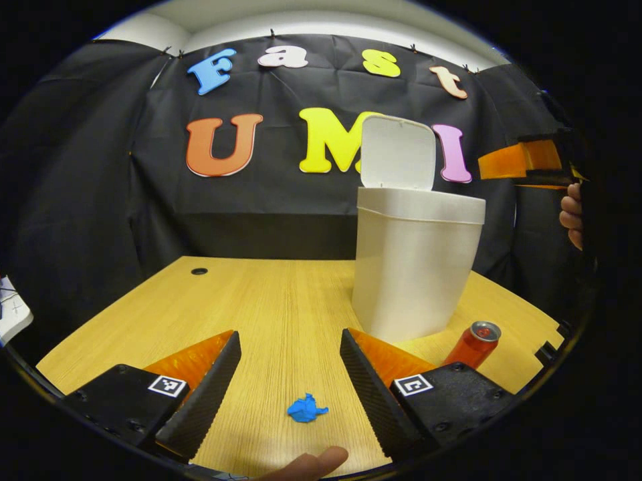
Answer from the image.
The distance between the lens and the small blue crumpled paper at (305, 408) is 16.6cm.
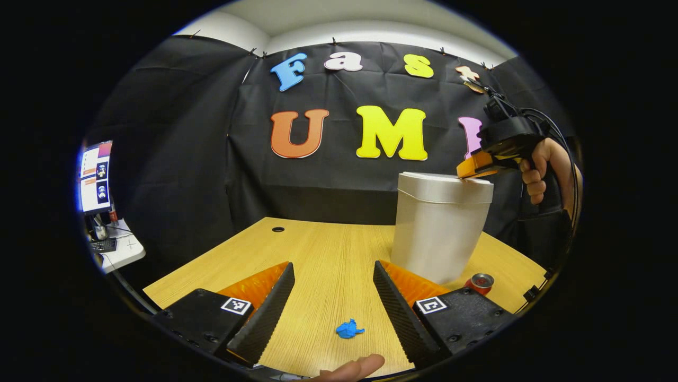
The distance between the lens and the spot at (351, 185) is 72.4cm.
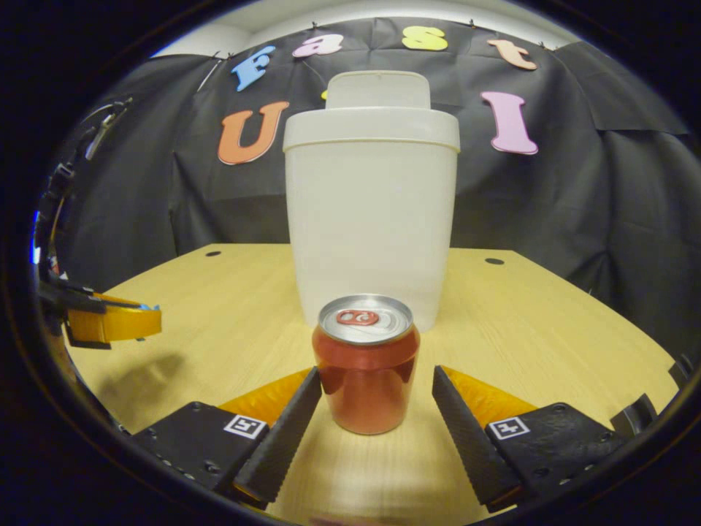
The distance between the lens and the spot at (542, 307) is 30.7cm.
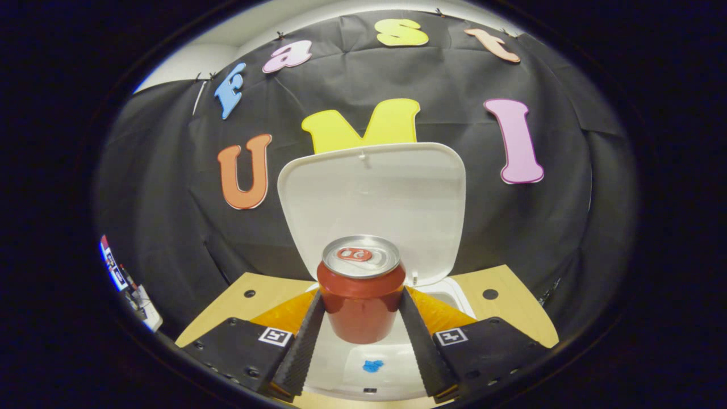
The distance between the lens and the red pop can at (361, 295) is 9.9cm.
